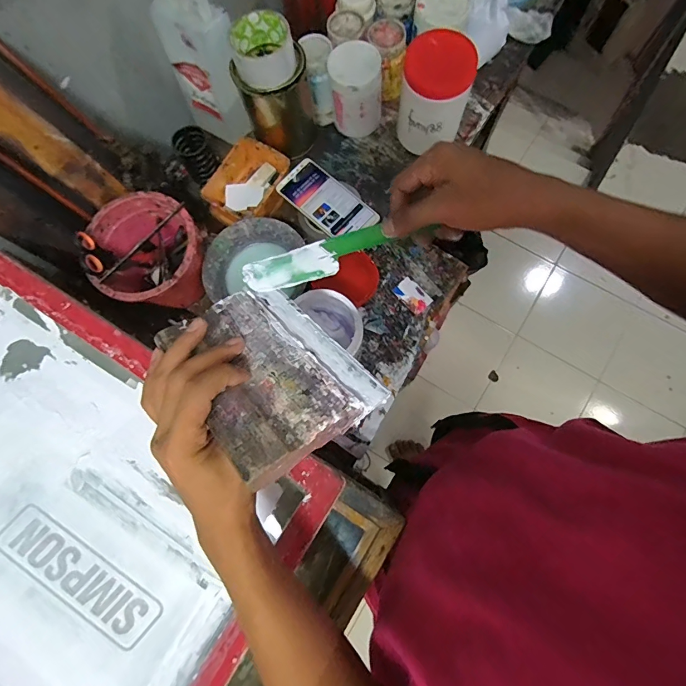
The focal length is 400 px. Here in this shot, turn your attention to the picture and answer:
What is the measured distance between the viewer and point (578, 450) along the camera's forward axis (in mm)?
261

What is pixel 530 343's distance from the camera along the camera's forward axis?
1.388 meters

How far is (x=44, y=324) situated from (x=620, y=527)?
0.582 metres

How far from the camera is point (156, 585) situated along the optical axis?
42.6 centimetres

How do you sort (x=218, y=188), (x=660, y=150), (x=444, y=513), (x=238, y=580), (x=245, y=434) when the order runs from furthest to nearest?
(x=660, y=150) > (x=218, y=188) > (x=444, y=513) > (x=238, y=580) > (x=245, y=434)

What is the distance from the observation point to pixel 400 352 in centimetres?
61.6

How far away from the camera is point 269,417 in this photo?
0.277 metres

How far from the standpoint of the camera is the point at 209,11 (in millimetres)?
518

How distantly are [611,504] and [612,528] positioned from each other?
1.4cm

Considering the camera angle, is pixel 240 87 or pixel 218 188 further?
pixel 218 188

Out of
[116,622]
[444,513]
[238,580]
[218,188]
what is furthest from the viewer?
[218,188]

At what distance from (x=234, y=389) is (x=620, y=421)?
1411 millimetres

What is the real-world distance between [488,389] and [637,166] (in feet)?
3.317

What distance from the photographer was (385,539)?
0.430 m

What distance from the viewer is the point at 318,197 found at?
2.023 feet

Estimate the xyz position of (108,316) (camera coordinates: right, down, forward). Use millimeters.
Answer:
(-364, -41, 623)

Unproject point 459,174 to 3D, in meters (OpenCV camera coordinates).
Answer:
(0.091, -0.132, 0.313)

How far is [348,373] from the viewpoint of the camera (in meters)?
0.303

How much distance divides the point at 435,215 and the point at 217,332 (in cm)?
20.4

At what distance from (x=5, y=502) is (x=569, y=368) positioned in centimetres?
146.9

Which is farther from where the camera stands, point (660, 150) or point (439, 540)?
point (660, 150)

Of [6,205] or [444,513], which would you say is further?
[6,205]

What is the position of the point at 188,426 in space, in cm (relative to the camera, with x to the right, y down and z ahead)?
(-10.3, 5.5, 26.6)
